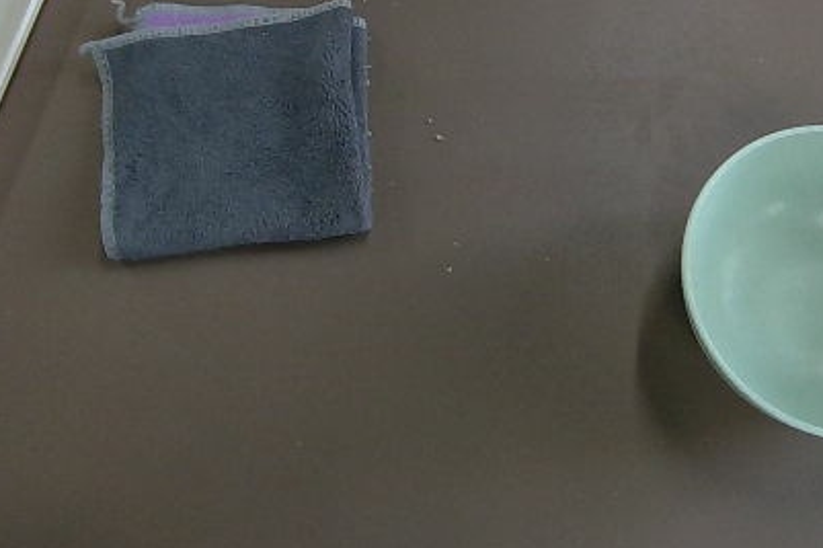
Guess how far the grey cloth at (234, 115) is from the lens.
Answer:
46.0 cm
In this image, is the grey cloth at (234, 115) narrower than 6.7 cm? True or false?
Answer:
False
